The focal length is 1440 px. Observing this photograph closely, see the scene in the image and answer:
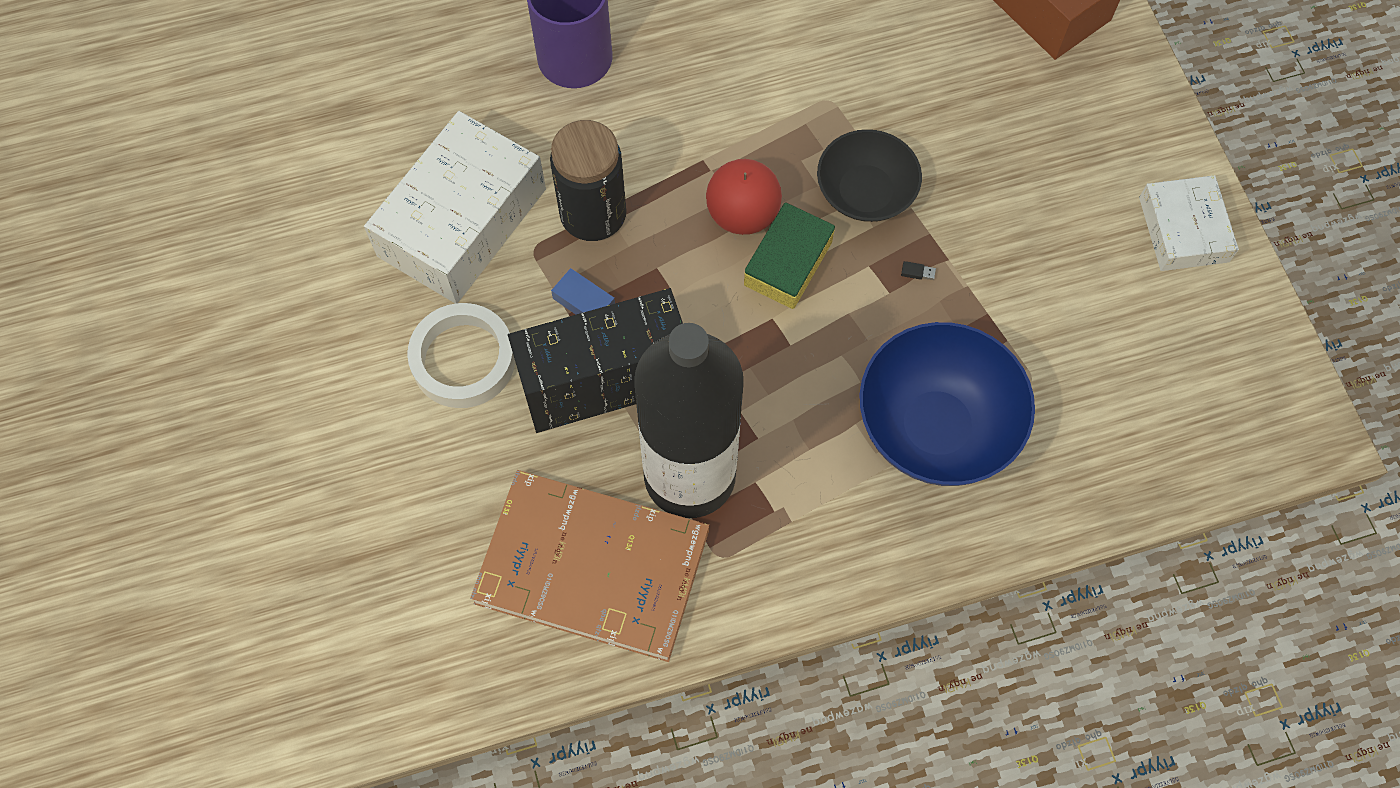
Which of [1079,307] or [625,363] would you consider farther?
[1079,307]

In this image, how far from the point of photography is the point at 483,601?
1.301 m

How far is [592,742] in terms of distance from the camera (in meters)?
2.113

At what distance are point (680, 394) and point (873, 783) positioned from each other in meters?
1.161

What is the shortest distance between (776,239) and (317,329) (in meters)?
0.464

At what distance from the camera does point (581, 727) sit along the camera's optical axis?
6.959 ft

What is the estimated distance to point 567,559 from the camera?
1.316 m

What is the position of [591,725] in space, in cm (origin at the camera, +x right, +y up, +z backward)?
(-16.0, -48.9, -212.2)

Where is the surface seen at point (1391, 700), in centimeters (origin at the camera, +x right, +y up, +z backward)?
(103.0, -45.6, -214.0)

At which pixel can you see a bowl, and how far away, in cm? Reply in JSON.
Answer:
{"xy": [947, 404], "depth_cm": 139.4}

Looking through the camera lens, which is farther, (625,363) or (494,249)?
(494,249)

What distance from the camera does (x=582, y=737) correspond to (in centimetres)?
211.6

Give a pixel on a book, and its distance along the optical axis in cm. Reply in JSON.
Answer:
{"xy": [591, 565], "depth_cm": 131.4}

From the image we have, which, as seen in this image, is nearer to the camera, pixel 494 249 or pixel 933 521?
pixel 933 521

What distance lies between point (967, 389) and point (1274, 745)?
3.488ft

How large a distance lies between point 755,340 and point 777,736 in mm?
892

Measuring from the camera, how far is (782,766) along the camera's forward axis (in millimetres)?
2101

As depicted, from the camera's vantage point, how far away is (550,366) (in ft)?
4.275

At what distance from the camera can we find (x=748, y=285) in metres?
1.438
